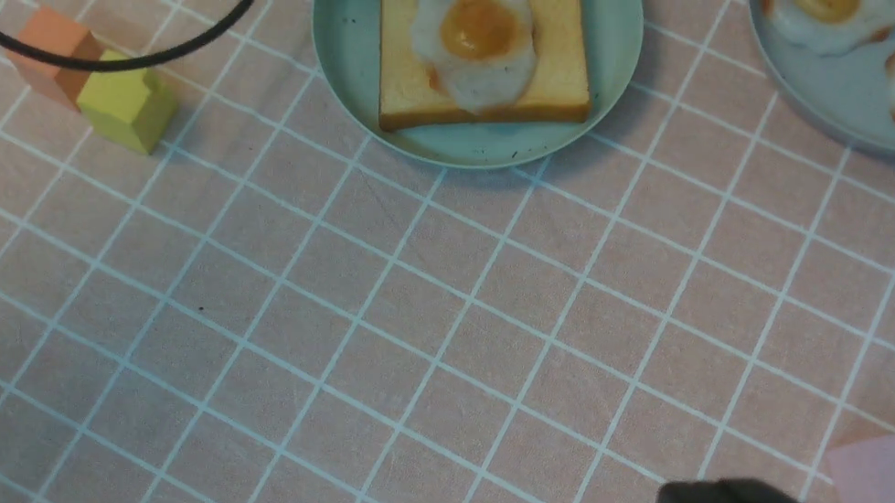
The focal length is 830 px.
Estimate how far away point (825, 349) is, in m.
0.436
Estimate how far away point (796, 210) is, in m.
0.458
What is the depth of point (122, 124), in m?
0.449
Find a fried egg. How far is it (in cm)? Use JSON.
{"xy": [469, 33], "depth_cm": 45.4}
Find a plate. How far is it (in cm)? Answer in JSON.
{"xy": [464, 144], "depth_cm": 46.9}
